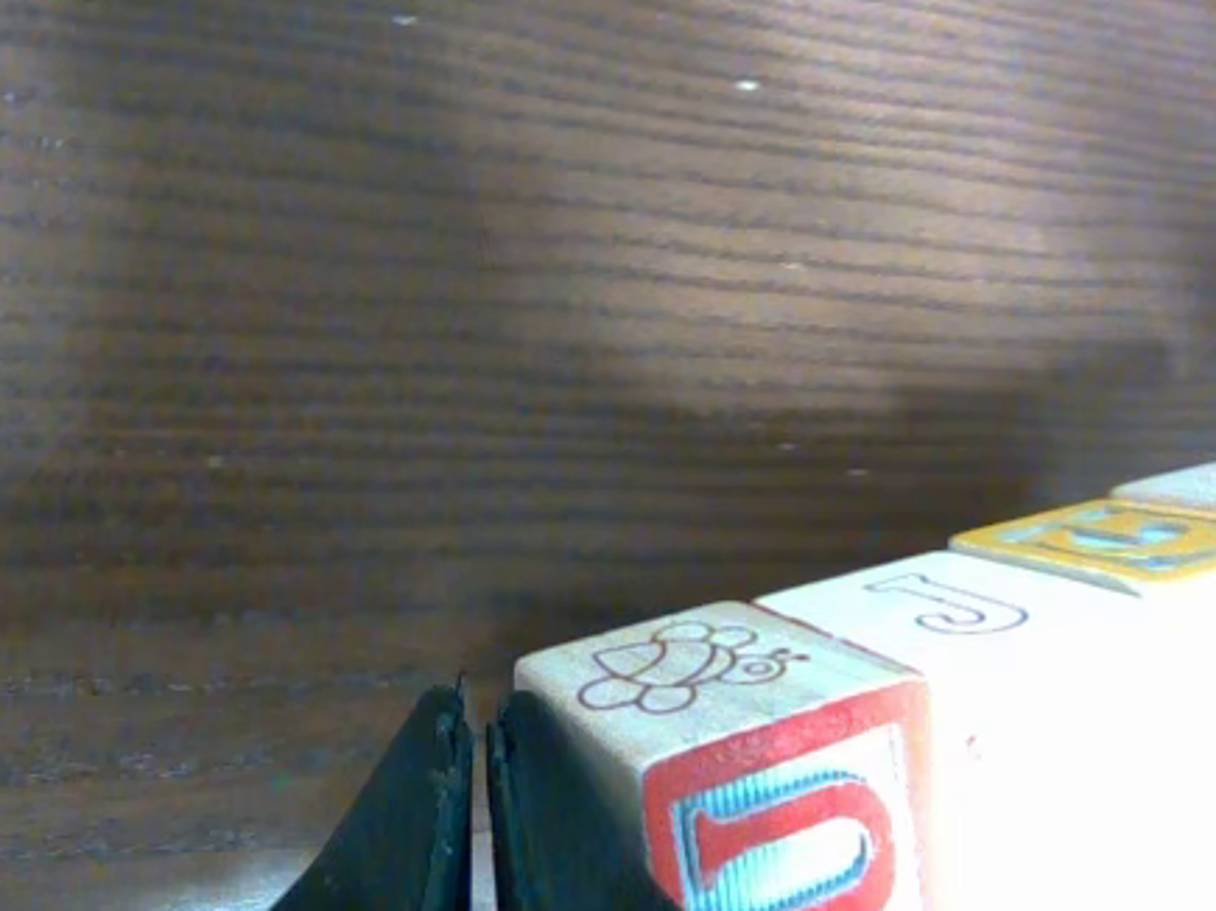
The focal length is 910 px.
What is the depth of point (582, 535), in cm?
11.8
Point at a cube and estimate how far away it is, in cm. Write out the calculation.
Position in the image: (747, 725)
Opposite edges: (588, 761), (926, 761)
Apparent size = 926 - 588 = 338 px
Actual size ~ 3.1 cm
Distance from the camera = focal length * actual size / apparent size = 910 * 3.1 / 338 = 8.3 cm
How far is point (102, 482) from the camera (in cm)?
9.7
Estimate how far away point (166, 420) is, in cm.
10.0
